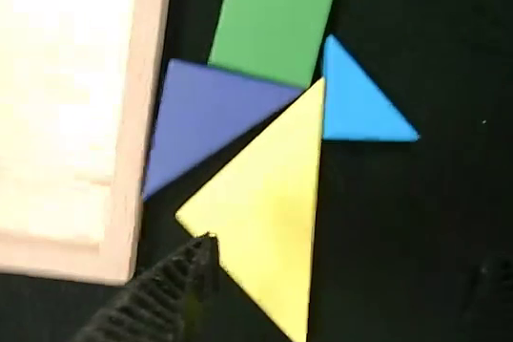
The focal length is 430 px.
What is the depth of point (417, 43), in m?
0.157
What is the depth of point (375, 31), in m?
0.156
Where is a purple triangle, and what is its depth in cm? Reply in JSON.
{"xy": [205, 120], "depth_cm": 15.2}
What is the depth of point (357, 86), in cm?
15.0
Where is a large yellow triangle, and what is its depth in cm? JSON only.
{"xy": [268, 214], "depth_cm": 15.8}
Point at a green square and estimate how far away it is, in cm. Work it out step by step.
Pixel: (272, 24)
Endpoints: (220, 10), (322, 37)
Apparent span = sqrt((322 - 220)^2 + (37 - 10)^2) = 106 px
Real span ≈ 3.6 cm
Depth = focal length * real span / apparent span = 430 * 3.6 / 106 = 14.6 cm
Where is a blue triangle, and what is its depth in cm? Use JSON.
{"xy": [358, 104], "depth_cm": 15.1}
